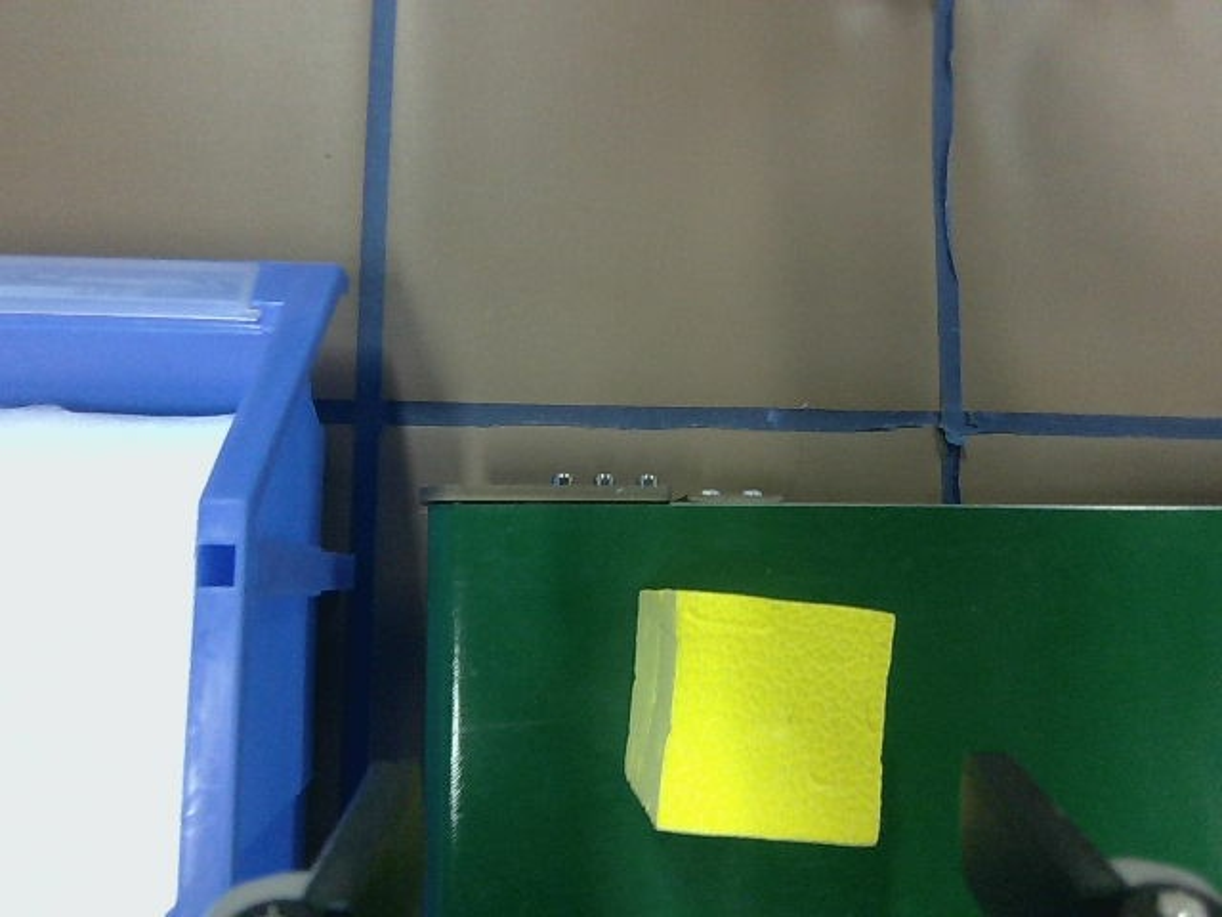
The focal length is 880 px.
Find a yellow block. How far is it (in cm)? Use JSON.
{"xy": [757, 692], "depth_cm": 24.5}
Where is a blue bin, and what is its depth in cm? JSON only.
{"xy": [180, 339], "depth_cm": 28.6}
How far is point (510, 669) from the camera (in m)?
0.279
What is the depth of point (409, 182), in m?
0.358
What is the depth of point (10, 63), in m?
0.348
